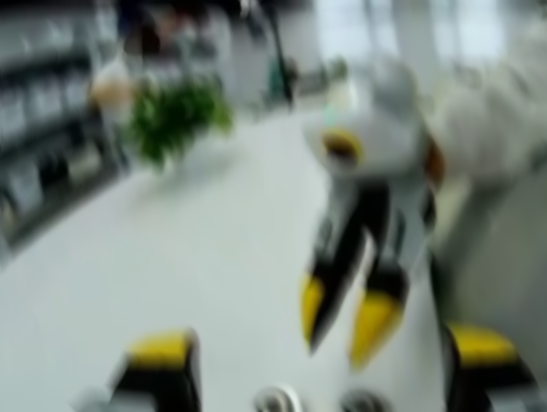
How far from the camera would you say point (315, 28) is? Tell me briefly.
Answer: 165.0 inches.
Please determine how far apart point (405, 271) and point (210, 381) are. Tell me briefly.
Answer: Estimated: 8.2 inches.
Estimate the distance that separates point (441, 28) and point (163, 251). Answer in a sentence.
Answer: They're about 201.5 inches apart.
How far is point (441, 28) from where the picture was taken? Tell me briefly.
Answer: Looks like 135.9 inches.
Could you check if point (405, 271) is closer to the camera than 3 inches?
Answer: no
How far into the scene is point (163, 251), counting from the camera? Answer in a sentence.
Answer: Point (163, 251) sits about 19.4 inches away.
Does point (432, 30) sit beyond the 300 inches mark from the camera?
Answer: no
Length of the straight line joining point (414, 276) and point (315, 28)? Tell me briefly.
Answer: Roughly 200.5 inches.
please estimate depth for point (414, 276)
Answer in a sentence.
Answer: The depth is 6.3 inches.
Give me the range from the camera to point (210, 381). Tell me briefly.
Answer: 9.3 inches, roughly.
